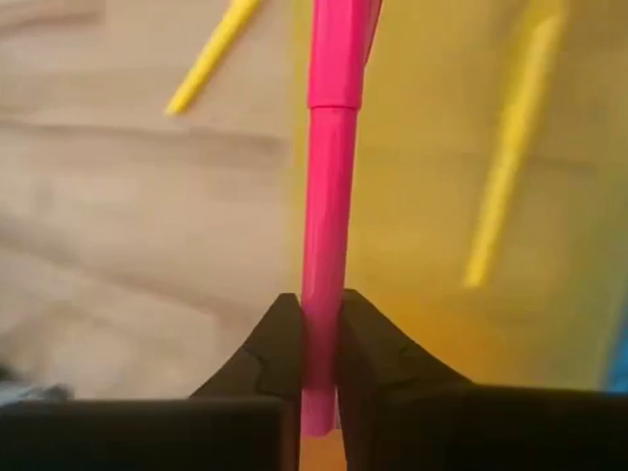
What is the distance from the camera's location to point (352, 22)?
8.3 centimetres

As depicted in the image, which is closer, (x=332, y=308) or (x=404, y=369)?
(x=404, y=369)

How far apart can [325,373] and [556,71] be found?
17.4 cm

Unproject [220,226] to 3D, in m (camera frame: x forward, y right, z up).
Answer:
(0.297, -0.067, 0.006)

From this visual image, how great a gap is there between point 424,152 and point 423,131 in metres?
0.011

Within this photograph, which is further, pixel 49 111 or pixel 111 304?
pixel 111 304

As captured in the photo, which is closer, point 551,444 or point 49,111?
point 551,444

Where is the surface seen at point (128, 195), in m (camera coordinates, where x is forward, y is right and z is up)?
(0.324, -0.147, 0.032)

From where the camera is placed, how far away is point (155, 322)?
1.191 ft

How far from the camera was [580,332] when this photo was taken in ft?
0.739

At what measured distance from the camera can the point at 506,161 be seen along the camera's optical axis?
0.208 metres

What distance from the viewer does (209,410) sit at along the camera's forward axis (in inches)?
1.33

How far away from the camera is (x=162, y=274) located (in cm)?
33.8

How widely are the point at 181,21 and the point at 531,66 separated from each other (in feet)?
0.640

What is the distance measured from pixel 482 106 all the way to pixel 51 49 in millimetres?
306

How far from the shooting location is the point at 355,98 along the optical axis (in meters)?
0.086

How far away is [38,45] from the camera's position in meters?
0.308

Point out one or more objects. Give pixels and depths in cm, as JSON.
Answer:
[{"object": "pink marker", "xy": [329, 156], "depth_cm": 8.7}]
